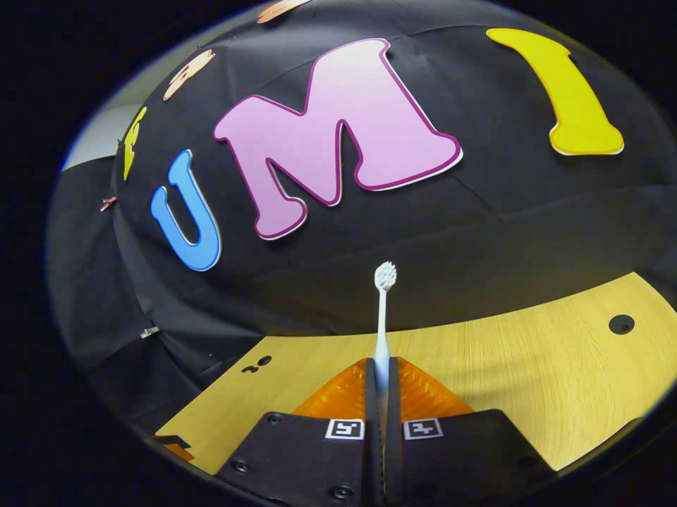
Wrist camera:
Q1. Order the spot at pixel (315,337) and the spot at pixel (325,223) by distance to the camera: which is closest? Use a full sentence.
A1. Of the spot at pixel (315,337) and the spot at pixel (325,223), the shallower in depth is the spot at pixel (325,223).

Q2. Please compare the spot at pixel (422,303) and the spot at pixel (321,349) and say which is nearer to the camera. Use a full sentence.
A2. Of the spot at pixel (422,303) and the spot at pixel (321,349), the lower depth value goes to the spot at pixel (422,303).

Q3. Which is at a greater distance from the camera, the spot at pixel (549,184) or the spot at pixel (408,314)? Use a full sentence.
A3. Of the spot at pixel (549,184) and the spot at pixel (408,314), the one farther from the camera is the spot at pixel (408,314).

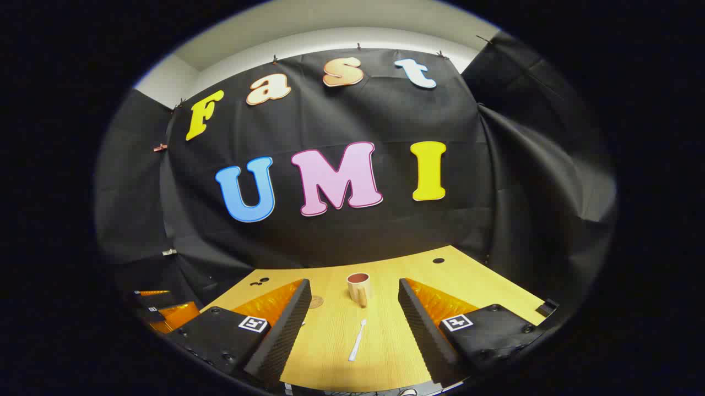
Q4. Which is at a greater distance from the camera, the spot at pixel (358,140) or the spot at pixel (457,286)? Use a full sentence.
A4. Of the spot at pixel (358,140) and the spot at pixel (457,286), the one farther from the camera is the spot at pixel (358,140).

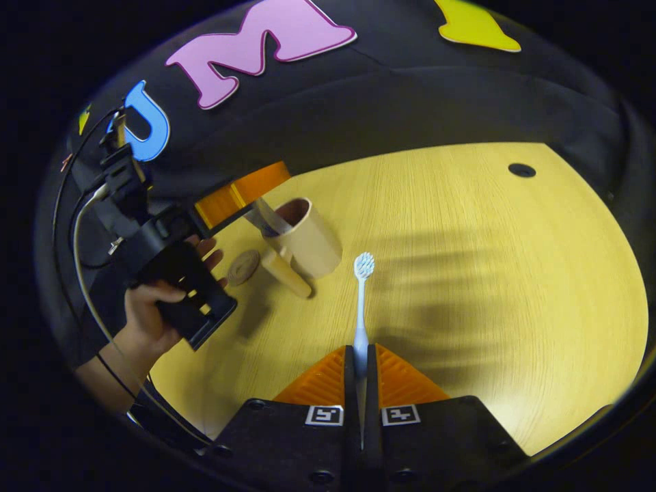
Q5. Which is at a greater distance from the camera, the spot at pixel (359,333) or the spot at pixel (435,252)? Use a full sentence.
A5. Of the spot at pixel (359,333) and the spot at pixel (435,252), the one farther from the camera is the spot at pixel (435,252).

